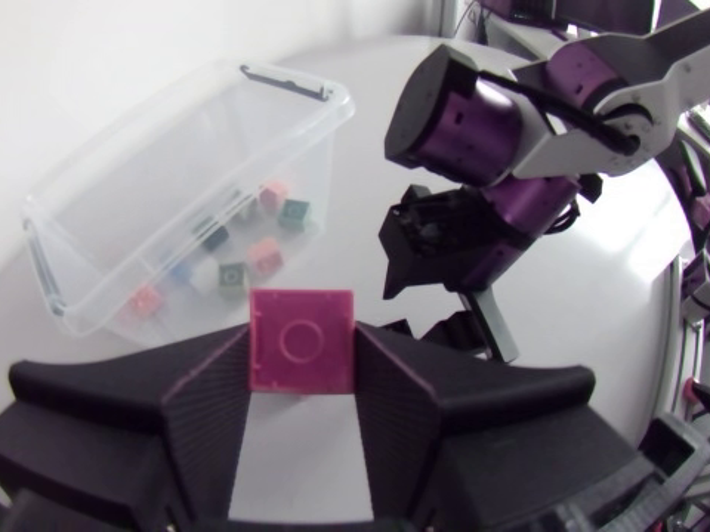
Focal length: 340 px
extra depth of the spot at (312,206) over the spot at (323,294) = 22.8 centimeters
less depth (the spot at (258,95) vs the spot at (150,111)) = the spot at (150,111)
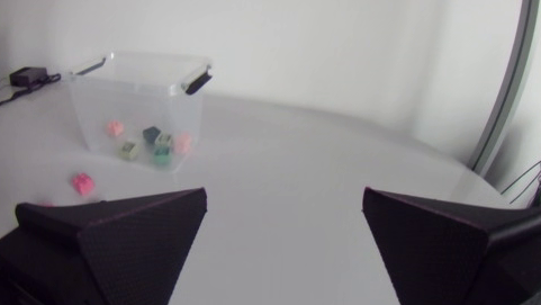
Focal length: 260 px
extra depth of the spot at (264,155) over the container at (142,98) = 18.5 centimeters
less depth (the red brick at (82,184) vs the spot at (391,199)) = the spot at (391,199)
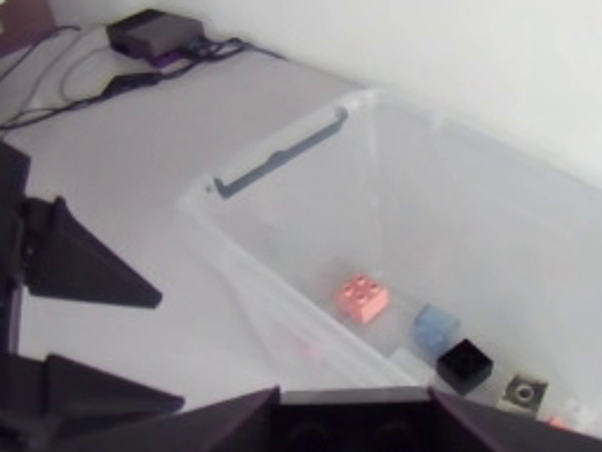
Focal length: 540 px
extra depth of the spot at (281,74) over the spot at (177,297) = 34.0 centimeters
less depth (the spot at (83,182) vs the container at (311,220)) = the container at (311,220)
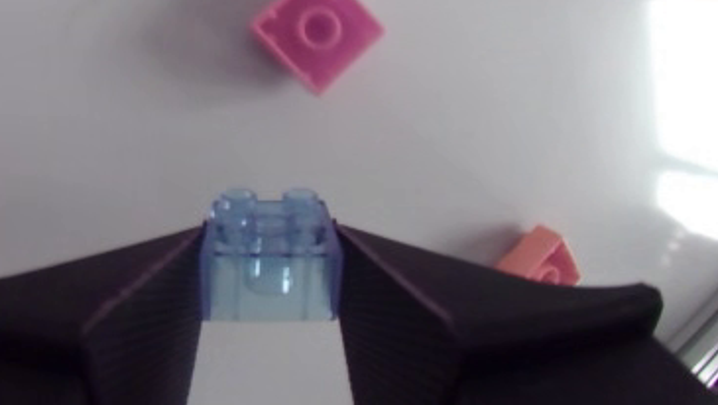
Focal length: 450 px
extra depth of the spot at (618,132) over the pale blue brick at (272,248) = 11.2 centimeters
less depth (the spot at (130,205) vs the spot at (376,293)) = the spot at (376,293)
